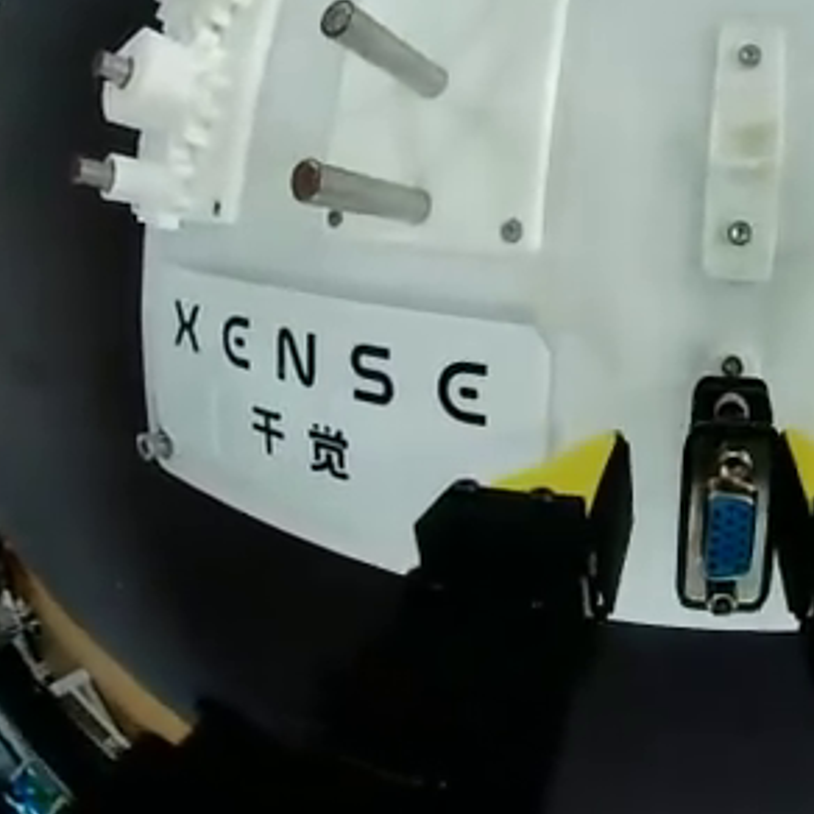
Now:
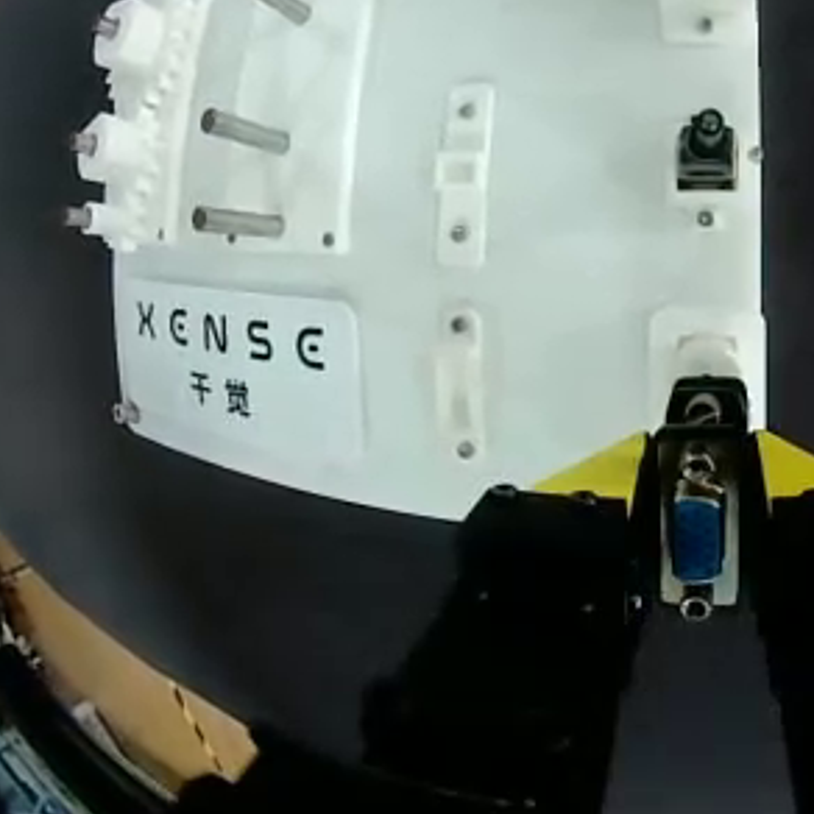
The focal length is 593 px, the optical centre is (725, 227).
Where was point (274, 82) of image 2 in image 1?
[419, 2]
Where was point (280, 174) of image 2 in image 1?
[427, 128]
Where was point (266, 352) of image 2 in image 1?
[382, 392]
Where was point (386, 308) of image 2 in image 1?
[601, 338]
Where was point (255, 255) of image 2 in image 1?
[375, 246]
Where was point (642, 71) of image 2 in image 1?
out of view
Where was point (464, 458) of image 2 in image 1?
hidden
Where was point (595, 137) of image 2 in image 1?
out of view
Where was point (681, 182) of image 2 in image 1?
out of view
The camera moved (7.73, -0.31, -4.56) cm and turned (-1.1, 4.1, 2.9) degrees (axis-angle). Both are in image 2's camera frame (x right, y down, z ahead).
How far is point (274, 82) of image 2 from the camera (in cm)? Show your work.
Match in image 1: (419, 2)
Lens distortion: too large to triangulate
Depth by eye ≈ 16.8 cm
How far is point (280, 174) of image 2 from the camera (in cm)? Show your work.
Match in image 1: (427, 128)
Lens distortion: too large to triangulate
Depth by eye ≈ 16.6 cm
